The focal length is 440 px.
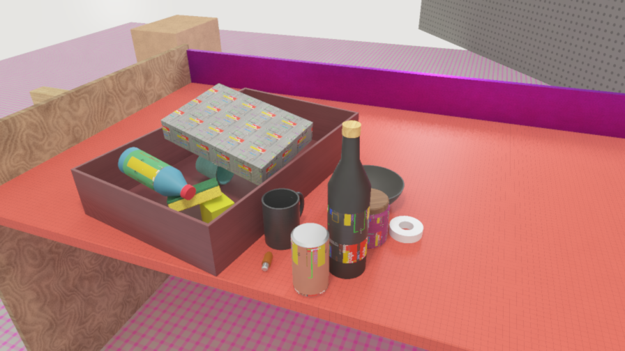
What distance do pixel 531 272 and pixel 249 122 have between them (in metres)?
0.675

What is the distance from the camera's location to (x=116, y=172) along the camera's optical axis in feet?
3.484

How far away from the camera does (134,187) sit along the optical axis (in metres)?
1.117

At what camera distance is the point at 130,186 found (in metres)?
1.107

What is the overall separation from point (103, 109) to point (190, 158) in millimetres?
394

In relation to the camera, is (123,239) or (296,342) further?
(296,342)

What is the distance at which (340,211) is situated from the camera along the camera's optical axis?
0.760 m

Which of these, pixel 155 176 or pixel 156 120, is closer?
pixel 155 176

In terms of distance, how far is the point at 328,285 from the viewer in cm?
81.2

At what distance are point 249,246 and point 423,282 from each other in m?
0.353

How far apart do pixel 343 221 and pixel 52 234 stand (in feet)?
2.170

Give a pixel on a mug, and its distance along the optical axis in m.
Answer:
[281, 218], 0.868 m

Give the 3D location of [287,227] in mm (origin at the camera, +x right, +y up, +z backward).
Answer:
(-49, -103, -883)

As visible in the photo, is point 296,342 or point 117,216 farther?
point 296,342

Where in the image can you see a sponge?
(199, 197)

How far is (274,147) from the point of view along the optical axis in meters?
0.977

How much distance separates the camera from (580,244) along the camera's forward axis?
91.6 cm

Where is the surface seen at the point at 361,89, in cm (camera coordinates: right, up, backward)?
(17.3, 30.3, -156.4)

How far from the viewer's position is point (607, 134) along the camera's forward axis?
4.425ft

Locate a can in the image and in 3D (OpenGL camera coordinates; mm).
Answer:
[310,259], at (-4, -142, -748)
